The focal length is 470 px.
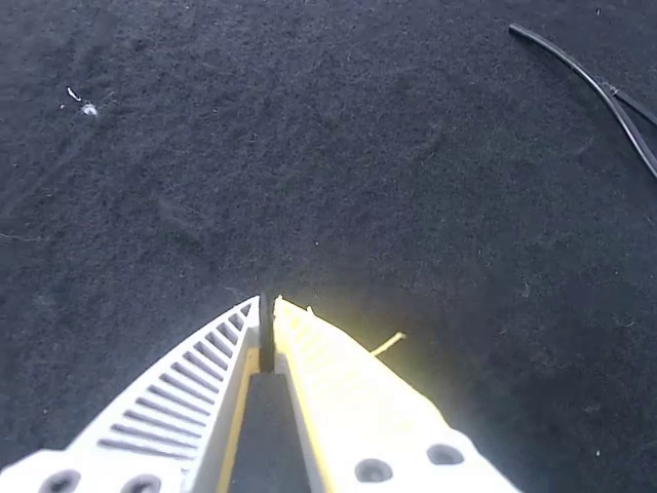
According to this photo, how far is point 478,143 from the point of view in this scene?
196 mm

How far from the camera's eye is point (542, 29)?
0.735ft

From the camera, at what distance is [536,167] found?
0.19m

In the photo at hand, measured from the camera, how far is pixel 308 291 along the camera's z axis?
168mm

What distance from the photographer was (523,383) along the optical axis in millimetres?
156

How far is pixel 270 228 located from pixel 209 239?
2.3cm

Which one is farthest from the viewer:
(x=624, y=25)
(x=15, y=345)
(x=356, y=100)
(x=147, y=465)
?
(x=624, y=25)

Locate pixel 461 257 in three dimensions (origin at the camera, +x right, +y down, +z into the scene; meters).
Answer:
(0.054, 0.006, 0.174)

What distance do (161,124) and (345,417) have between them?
15.5 centimetres

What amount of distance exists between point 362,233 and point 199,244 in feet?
0.20

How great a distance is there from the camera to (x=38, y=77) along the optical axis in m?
0.21

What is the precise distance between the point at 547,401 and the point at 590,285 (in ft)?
0.15

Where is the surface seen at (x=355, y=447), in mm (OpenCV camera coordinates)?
(6, 34, 78)

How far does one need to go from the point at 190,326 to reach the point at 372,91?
125 mm

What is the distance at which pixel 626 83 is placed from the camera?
21.0 centimetres

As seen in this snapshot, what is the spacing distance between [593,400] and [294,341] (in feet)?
0.36

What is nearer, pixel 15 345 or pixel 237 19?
pixel 15 345

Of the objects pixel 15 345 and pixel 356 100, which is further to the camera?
pixel 356 100

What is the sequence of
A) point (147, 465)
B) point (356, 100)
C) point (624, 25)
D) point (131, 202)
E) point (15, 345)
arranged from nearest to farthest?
point (147, 465)
point (15, 345)
point (131, 202)
point (356, 100)
point (624, 25)

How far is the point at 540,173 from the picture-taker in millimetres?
190

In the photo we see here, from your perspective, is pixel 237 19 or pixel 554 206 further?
pixel 237 19

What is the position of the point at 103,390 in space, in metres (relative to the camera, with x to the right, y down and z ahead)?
(-0.070, 0.049, 0.154)

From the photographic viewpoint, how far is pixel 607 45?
0.721ft
